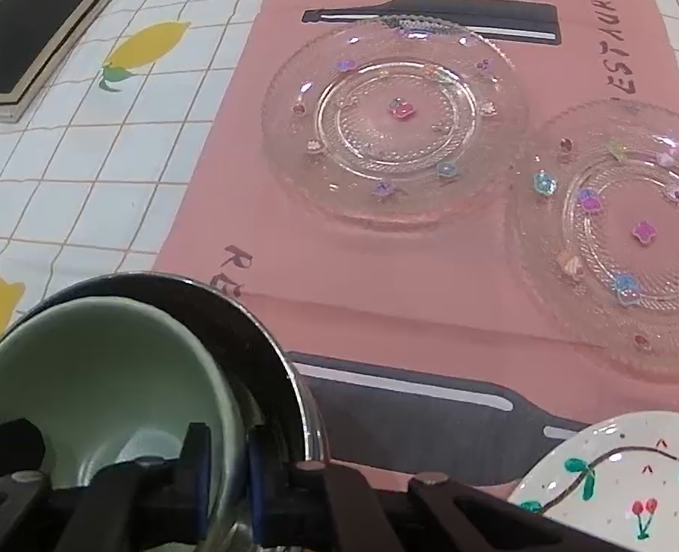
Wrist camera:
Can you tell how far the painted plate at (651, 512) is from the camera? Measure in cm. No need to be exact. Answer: That's 19 centimeters.
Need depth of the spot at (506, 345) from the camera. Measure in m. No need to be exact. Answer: Its depth is about 0.24 meters.
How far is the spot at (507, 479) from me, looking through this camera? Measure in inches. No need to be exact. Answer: The spot at (507, 479) sits about 8 inches away.
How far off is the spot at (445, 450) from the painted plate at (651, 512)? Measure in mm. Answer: The distance is about 95 millimeters.
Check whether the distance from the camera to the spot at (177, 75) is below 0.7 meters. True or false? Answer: True
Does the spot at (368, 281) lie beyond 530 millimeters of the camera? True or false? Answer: False
